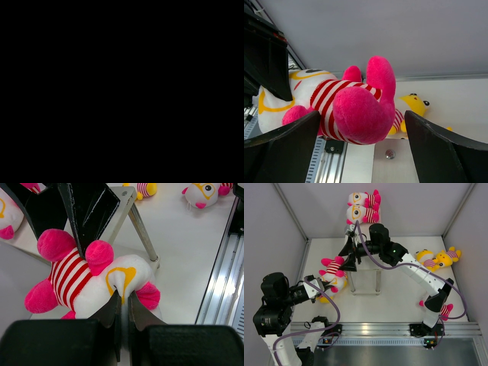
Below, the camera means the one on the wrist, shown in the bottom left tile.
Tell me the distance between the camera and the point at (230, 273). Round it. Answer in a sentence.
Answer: The camera sees the point at (230, 273) at a depth of 48 centimetres.
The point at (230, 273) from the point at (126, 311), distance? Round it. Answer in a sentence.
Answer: Going straight from the point at (230, 273) to the point at (126, 311) covers 50 centimetres.
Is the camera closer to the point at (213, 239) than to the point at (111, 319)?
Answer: No.
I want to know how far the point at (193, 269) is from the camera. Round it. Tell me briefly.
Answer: The point at (193, 269) sits 53 centimetres from the camera.
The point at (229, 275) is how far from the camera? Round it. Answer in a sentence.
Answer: The distance from the camera to the point at (229, 275) is 48 centimetres.
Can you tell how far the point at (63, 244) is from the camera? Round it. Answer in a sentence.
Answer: Measured from the camera, the point at (63, 244) is 17 centimetres away.
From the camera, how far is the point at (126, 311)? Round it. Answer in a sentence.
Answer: In camera coordinates, the point at (126, 311) has a depth of 11 centimetres.
